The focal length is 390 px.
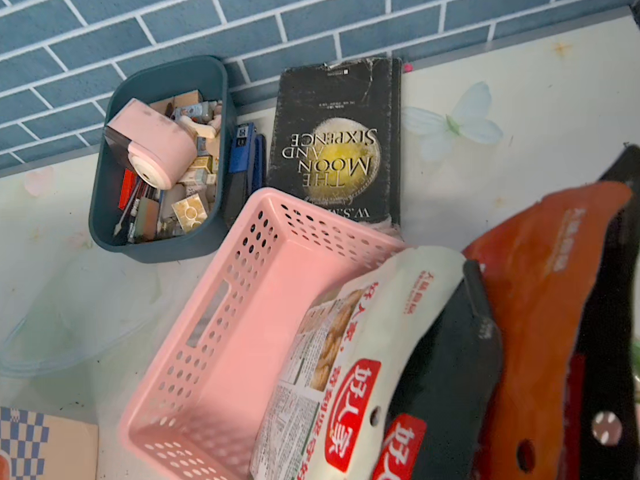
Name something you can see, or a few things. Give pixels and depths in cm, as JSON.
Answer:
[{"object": "black book", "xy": [338, 140], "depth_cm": 47.8}, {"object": "pink basket", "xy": [230, 320], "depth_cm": 40.2}]

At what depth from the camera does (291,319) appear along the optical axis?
41.2 cm

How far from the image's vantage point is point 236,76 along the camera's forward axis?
541 mm

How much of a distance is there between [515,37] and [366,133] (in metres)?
0.218

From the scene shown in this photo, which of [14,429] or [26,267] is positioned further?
[26,267]

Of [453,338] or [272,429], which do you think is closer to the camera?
[453,338]

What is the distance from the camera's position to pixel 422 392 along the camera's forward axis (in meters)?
0.155

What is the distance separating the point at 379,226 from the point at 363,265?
4.5 centimetres

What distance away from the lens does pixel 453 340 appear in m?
0.161

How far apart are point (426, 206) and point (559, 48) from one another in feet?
0.800

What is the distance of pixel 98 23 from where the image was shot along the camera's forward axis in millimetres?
465

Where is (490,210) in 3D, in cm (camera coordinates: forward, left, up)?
(43.3, -17.9, 2.6)

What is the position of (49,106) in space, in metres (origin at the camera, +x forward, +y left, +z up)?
(0.550, 0.387, 0.176)

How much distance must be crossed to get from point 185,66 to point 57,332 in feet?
1.167

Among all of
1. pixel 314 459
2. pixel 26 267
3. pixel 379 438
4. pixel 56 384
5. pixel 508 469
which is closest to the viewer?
pixel 508 469

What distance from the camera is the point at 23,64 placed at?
49.6 cm

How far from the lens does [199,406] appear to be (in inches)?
15.21

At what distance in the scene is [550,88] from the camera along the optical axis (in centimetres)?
48.4
